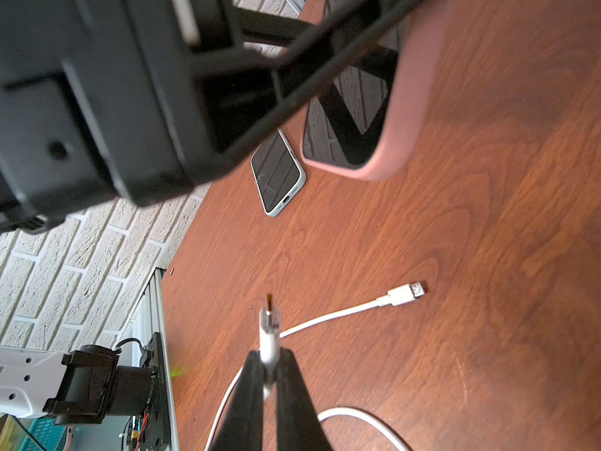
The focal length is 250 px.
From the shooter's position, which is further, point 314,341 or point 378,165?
point 314,341

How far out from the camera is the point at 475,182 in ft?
0.618

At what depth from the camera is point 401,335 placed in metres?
0.184

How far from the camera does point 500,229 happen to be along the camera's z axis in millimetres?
169

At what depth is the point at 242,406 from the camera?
0.066 meters

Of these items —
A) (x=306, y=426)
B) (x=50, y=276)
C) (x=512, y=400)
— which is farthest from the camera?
(x=50, y=276)

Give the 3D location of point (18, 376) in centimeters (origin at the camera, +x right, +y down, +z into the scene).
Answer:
(-33.1, 16.6, 26.1)

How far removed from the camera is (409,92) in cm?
6.9

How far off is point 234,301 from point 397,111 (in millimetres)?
317

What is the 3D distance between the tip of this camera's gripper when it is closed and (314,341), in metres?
0.142

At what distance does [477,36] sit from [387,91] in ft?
0.757

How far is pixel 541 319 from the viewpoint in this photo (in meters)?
0.144

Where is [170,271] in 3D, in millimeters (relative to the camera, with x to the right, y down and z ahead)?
(-304, 98, 558)

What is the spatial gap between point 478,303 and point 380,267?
6.5 cm

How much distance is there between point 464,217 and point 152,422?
46.0 cm

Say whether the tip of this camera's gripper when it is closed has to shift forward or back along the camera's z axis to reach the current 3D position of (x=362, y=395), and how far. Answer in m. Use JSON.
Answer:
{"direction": "forward", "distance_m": 0.091}

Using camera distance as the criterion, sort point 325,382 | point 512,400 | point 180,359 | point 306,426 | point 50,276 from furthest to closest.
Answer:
1. point 50,276
2. point 180,359
3. point 325,382
4. point 512,400
5. point 306,426

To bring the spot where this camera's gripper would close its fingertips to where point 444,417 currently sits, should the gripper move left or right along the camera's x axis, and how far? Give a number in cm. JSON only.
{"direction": "right", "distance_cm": 9.0}

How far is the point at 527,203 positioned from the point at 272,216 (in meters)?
0.244

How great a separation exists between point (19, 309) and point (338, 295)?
28.74 inches

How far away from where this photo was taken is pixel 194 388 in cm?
32.9

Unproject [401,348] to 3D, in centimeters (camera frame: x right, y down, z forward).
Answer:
(6.6, 7.7, 18.1)

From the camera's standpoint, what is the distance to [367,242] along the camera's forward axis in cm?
22.8

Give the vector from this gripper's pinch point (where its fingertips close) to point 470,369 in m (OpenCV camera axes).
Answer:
(0.104, 0.026, 0.059)

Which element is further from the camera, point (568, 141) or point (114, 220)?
point (114, 220)

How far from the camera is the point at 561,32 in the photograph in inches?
7.35

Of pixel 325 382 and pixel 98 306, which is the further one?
pixel 98 306
